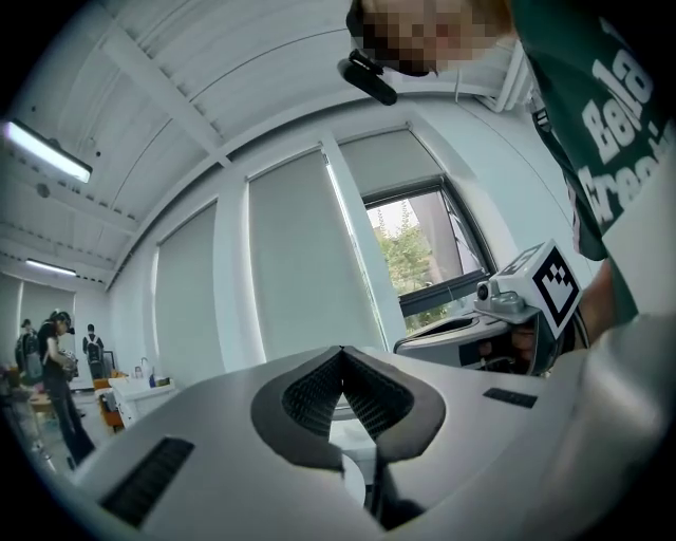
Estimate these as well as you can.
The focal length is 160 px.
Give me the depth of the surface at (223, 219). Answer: I'd say 1083 millimetres.
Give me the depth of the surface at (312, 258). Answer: I'd say 1033 millimetres.
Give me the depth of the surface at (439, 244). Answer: I'd say 1116 millimetres.
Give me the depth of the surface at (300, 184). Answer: I'd say 1192 millimetres.
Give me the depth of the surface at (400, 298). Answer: I'd say 937 millimetres.
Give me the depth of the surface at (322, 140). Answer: I'd say 1042 millimetres.
